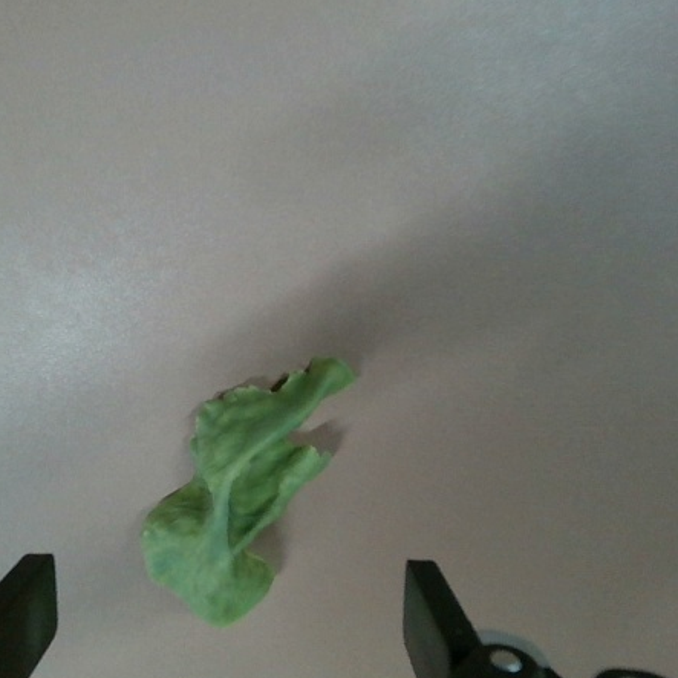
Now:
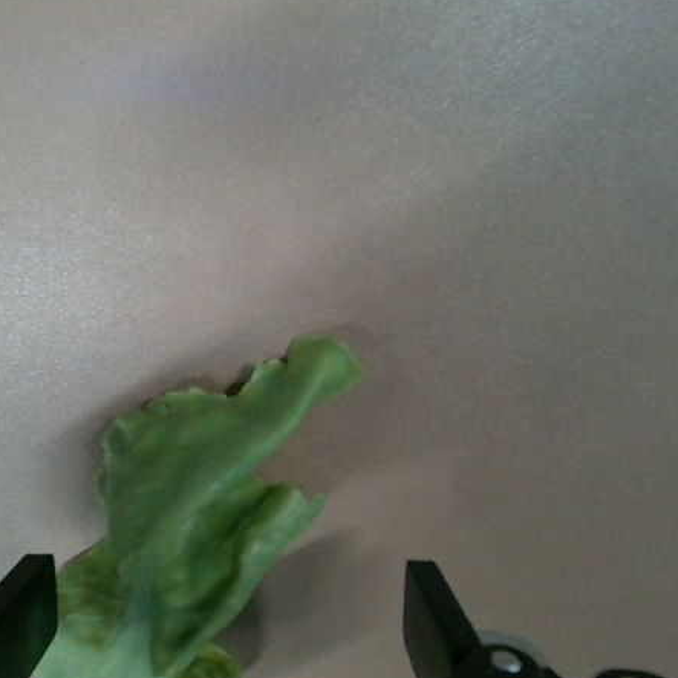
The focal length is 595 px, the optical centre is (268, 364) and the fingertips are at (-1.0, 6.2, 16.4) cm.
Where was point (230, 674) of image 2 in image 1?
[267, 569]
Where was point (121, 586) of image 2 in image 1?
[211, 498]
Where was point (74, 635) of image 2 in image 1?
[178, 532]
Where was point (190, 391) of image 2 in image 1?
[249, 387]
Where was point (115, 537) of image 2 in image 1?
[207, 471]
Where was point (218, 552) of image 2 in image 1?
[265, 484]
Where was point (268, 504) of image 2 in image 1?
[295, 456]
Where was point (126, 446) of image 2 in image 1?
[212, 419]
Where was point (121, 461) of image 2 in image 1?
[209, 428]
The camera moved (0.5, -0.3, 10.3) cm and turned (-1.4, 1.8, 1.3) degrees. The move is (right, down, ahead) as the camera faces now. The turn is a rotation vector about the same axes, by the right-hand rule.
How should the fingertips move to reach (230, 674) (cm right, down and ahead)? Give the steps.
Same point in image 1: (267, 569)
Lens distortion: small
Corrected for the turn = (267, 569) rotated by (1.4, -1.8, -1.3) degrees = (253, 553)
Parallax in y = 553 - 674 = -121 px
Pixels from centre = 553 - 364 = 189 px
Depth = (focal length * move down - pixels from centre * move ahead) / parallax = (595 * (-0.3) - 189 * 10.3) / (-121) = (-178.5 - 1946.7) / (-121) = -2125.2 / (-121) = 17.6 cm
Right of the camera = (x - centre x) * depth / focal length = (230 - 268) * 17.6 / 595 = -1.1 cm
Down from the camera = (y - centre y) * depth / focal length = (674 - 364) * 17.6 / 595 = 9.2 cm
From the fingertips = (right, down, depth) - fingertips = (-1.1, 9.2, 17.6) - (-1.0, 6.2, 16.4) = (-0.1, 3.0, 1.2) cm
Between the fingers? no
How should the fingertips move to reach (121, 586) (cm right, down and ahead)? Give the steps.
Same point in image 1: (211, 498)
Lens distortion: small
Corrected for the turn = (211, 498) rotated by (1.4, -1.8, -1.3) degrees = (195, 485)
Parallax in y = 485 - 586 = -101 px
Pixels from centre = 485 - 364 = 121 px
Depth = (focal length * move down - pixels from centre * move ahead) / parallax = (595 * (-0.3) - 121 * 10.3) / (-101) = (-178.5 - 1246.3) / (-101) = -1424.8 / (-101) = 14.1 cm
Right of the camera = (x - centre x) * depth / focal length = (121 - 268) * 14.1 / 595 = -3.5 cm
Down from the camera = (y - centre y) * depth / focal length = (586 - 364) * 14.1 / 595 = 5.3 cm
From the fingertips = (right, down, depth) - fingertips = (-3.5, 5.3, 14.1) - (-1.0, 6.2, 16.4) = (-2.5, -0.9, -2.3) cm
Between the fingers? maybe
